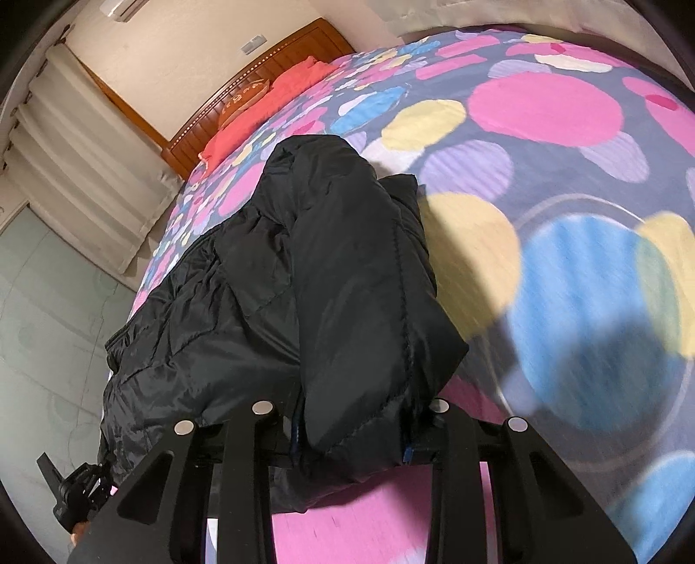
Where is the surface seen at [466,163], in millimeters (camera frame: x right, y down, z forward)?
(87, -95, 171)

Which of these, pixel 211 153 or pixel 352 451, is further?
pixel 211 153

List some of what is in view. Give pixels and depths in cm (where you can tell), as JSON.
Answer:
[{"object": "headboard", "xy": [260, 73], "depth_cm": 121.0}, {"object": "bedsheet", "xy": [564, 129]}]

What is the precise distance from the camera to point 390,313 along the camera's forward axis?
0.089 meters

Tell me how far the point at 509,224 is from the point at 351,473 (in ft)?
0.480

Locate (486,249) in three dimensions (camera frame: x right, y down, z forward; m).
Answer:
(0.075, -0.022, 0.133)

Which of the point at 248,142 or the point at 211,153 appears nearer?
the point at 248,142

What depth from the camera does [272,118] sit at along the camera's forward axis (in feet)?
3.268

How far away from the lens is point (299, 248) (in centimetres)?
14.2

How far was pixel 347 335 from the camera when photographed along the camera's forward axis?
95 mm

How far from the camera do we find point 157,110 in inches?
45.96

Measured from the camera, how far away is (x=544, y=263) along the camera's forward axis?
0.109 m

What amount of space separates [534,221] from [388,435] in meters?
0.133

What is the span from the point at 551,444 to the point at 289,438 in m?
0.100

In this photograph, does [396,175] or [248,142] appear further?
[248,142]

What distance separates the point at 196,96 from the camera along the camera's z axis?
121.7cm

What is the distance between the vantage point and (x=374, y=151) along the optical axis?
0.257m

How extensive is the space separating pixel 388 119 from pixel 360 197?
223 mm
